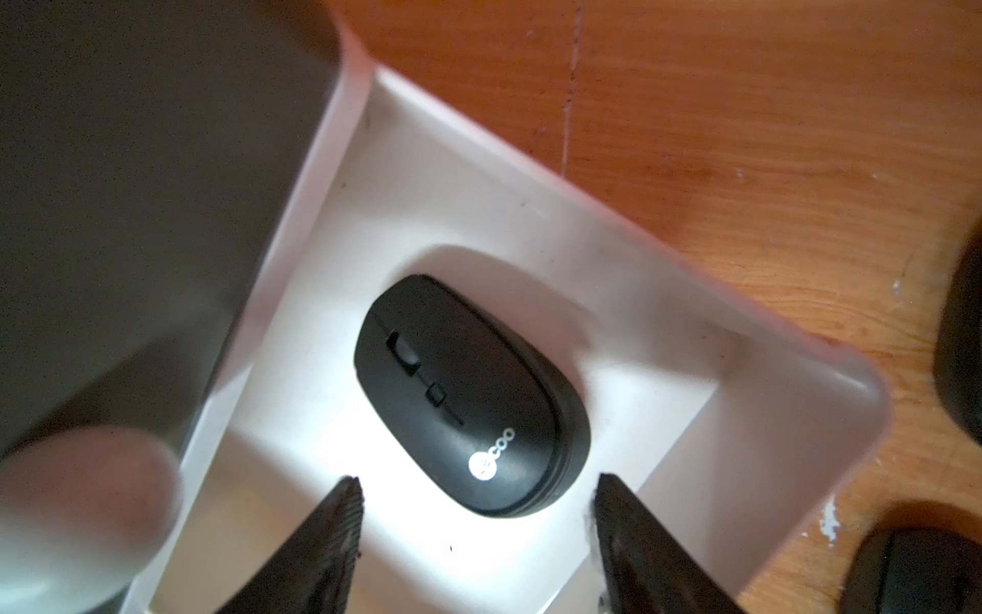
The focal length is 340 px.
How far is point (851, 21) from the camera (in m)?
0.165
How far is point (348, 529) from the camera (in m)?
0.086
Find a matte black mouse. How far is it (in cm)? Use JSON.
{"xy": [482, 410], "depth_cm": 11.5}
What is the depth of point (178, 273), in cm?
6.6
